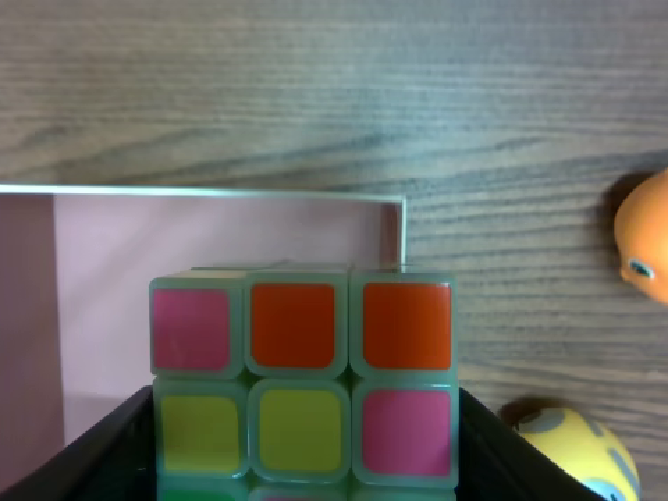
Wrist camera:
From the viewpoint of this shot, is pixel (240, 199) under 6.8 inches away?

nope

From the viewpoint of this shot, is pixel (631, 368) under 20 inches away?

yep

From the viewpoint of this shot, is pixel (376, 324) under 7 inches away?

yep

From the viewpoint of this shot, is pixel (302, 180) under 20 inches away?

yep

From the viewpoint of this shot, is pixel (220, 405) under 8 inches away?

yep

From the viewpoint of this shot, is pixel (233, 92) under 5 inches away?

nope

